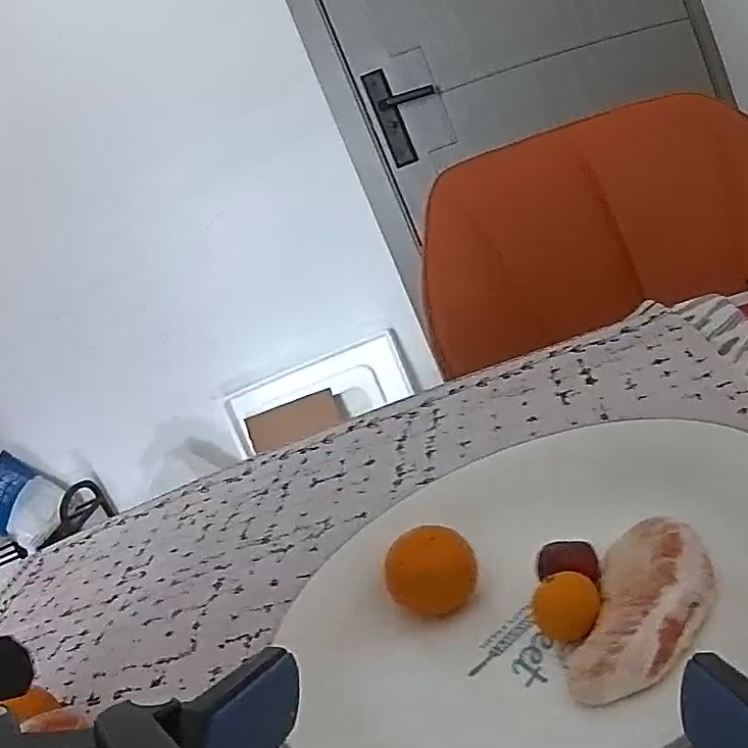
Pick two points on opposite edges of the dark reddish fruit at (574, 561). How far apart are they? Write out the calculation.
Actual size ≈ 2.4 cm
Edge pixels: (537, 559), (599, 564)
Size in the image = √((599 - 537)² + (564 - 559)²) = 62 px
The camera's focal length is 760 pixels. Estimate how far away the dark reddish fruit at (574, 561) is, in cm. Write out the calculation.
Depth = focal length × actual size / size in the image = 760 × 2.4 / 62 = 29.4 cm
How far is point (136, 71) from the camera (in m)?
1.488
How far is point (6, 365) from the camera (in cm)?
178.4
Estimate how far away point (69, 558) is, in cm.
59.5
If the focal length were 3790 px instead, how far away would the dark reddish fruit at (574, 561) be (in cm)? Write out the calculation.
Depth = focal length × actual size / size in the image = 3790 × 2.4 / 62 = 146.7 cm
